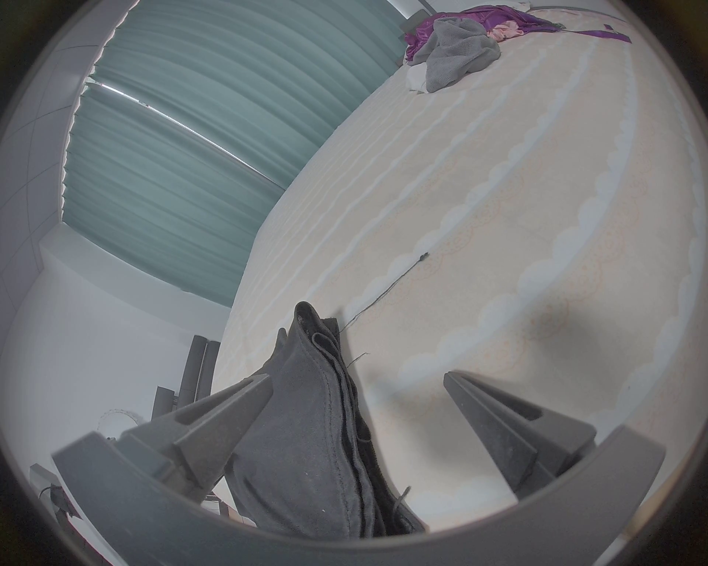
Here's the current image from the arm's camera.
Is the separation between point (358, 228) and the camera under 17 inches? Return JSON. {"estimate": true}
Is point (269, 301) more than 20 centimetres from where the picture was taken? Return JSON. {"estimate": true}
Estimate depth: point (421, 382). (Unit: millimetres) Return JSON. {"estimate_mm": 102}
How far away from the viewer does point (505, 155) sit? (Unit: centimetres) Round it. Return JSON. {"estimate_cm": 11}
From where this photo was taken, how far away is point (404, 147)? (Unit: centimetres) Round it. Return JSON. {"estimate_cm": 24}
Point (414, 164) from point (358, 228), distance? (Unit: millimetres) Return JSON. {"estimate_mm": 105}
